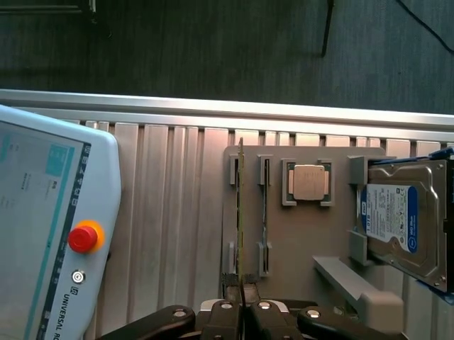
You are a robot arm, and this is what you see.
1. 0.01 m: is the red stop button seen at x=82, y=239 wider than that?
yes
